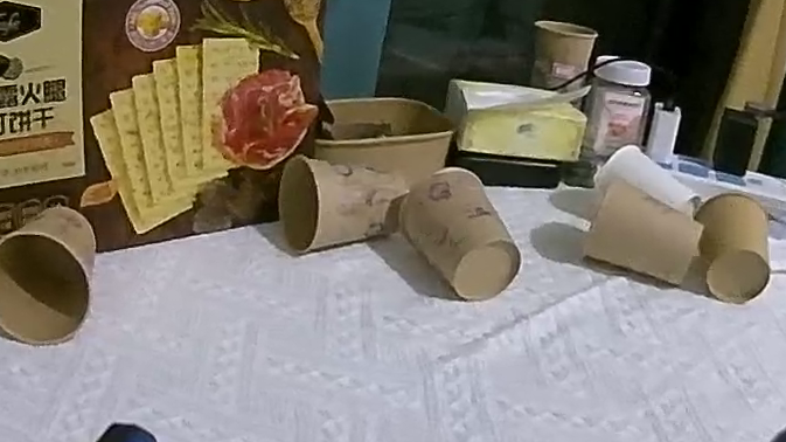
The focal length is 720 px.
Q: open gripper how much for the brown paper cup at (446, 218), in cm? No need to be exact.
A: I'd put it at 6 centimeters.
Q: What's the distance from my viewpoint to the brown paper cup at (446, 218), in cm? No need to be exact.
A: It's roughly 52 centimeters from the lens.
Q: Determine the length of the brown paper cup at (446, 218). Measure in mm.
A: I make the brown paper cup at (446, 218) about 101 millimeters.
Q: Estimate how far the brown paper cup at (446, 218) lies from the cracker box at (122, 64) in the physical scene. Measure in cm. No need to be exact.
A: approx 26 centimeters
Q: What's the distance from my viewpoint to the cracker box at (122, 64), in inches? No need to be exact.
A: It's roughly 18 inches from the lens.
